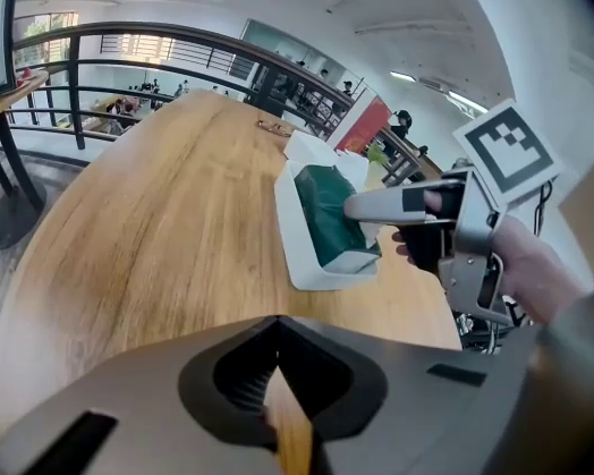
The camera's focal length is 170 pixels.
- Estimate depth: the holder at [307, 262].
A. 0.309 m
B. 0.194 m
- B. 0.194 m
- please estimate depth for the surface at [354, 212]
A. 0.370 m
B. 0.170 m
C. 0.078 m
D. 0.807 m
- B. 0.170 m
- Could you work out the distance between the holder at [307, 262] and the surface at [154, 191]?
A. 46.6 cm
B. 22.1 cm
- B. 22.1 cm
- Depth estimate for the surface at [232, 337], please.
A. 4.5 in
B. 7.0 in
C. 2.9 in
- C. 2.9 in
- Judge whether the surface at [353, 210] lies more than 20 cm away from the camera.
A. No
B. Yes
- A. No
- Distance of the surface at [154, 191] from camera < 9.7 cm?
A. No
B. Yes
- A. No
